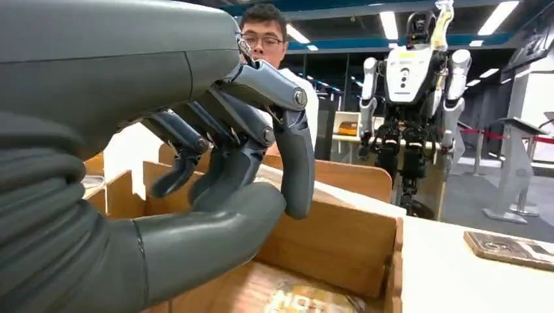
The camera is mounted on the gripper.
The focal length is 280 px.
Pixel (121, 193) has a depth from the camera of 21.2 centimetres.
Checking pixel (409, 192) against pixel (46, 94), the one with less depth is pixel (46, 94).
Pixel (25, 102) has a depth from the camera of 7.6 centimetres.
